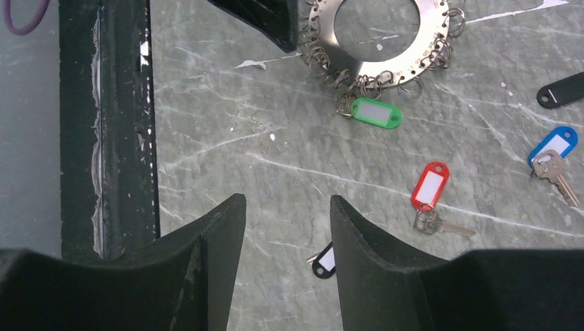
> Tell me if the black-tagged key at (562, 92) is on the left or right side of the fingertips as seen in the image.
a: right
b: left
a
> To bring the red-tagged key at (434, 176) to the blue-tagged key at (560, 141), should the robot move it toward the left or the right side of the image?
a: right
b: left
a
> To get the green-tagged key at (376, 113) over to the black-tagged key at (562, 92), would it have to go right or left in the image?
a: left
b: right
b
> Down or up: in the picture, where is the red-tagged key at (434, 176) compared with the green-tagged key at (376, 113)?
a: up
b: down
b
